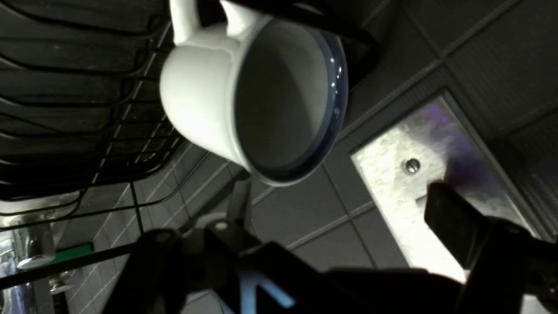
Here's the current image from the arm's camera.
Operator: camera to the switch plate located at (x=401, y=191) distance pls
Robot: 181 mm
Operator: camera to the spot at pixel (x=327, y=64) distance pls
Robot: 191 mm
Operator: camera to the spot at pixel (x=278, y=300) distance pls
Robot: 80 mm
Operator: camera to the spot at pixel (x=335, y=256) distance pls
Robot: 224 mm
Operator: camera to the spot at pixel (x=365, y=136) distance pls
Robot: 198 mm
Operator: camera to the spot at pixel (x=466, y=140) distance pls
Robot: 157 mm
